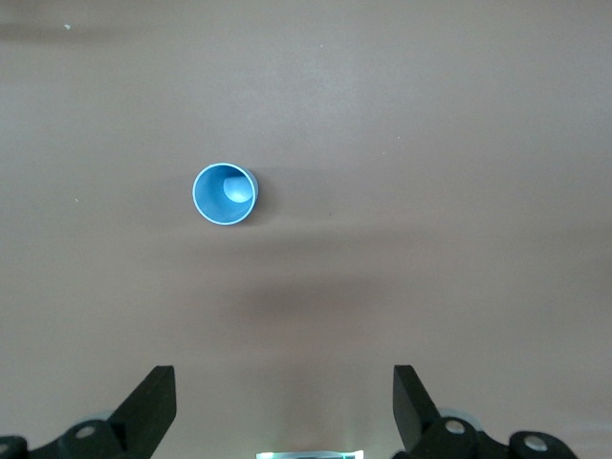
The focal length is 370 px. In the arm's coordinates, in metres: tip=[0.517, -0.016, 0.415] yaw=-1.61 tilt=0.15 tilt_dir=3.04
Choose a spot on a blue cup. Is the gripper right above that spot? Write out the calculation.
Blue cup: pixel (226, 188)
Going straight down, the gripper lands at: (304, 207)
Gap right in the image ≈ -0.120 m
Gap up in the image ≈ 0.032 m
Image right, in the arm's axes = (cos(yaw), sin(yaw)) = (cos(-1.61), sin(-1.61)) = (-0.039, -0.999)
Image up, in the arm's axes = (-sin(yaw), cos(yaw)) = (0.999, -0.039)
Move = gap right × image right + gap up × image up = -0.120 × (-0.039, -0.999) + 0.032 × (0.999, -0.039) = (0.037, 0.119) m
Goal = tip + move = (0.517, -0.016) + (0.037, 0.119) = (0.554, 0.103) m
Distance to move = √(0.037² + 0.119²) = 0.125 m
Lined up (within 0.02 m)? 0.125 ≥ 0.02, so no
